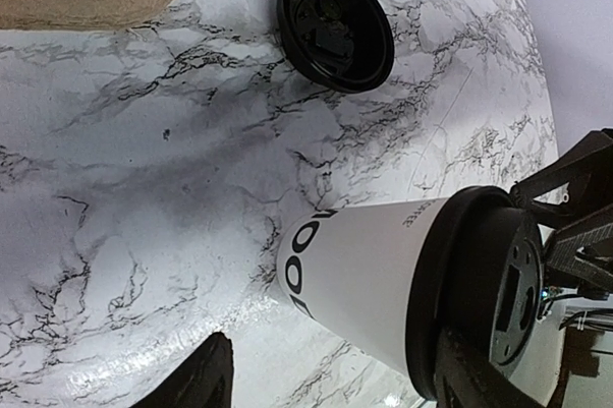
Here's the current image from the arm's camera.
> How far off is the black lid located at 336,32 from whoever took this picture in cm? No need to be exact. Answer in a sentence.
In camera coordinates, the black lid located at 336,32 has a depth of 22 cm.
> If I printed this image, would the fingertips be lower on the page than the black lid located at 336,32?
Yes.
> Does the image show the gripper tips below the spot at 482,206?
Yes.
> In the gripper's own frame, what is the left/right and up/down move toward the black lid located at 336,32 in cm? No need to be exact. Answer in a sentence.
Centering the claw on the black lid located at 336,32 means moving it 0 cm right and 8 cm up.
